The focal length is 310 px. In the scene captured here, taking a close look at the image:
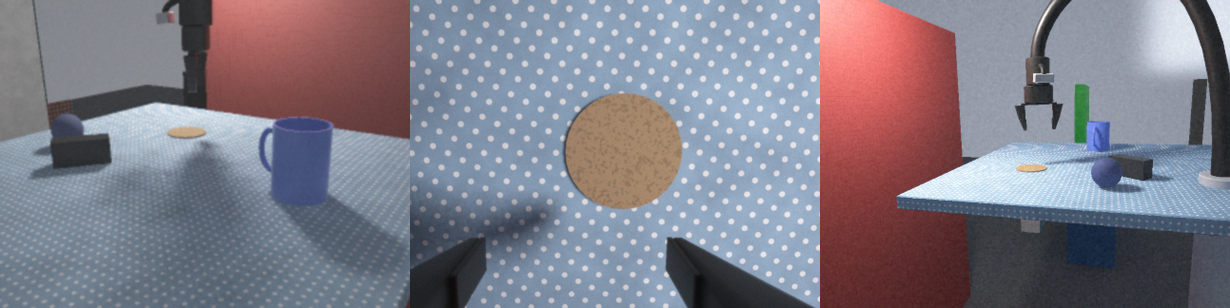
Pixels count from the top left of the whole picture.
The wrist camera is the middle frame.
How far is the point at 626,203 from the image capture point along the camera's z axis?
24.7 cm

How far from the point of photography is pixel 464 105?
22.8 cm

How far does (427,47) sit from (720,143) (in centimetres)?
23.7

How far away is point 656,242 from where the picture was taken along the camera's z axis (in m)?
0.258

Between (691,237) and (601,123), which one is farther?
(691,237)

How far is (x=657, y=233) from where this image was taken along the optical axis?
25.7cm

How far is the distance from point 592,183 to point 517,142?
0.067m

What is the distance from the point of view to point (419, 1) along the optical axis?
0.708ft

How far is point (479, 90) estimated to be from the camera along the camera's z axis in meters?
0.228

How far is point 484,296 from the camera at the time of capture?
0.249 meters

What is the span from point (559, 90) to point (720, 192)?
152mm

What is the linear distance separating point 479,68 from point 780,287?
0.303m

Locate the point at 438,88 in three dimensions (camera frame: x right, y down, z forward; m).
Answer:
(-0.136, -0.050, 0.225)

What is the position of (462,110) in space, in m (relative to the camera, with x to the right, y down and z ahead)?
(-0.118, -0.034, 0.229)

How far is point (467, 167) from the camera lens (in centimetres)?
23.4
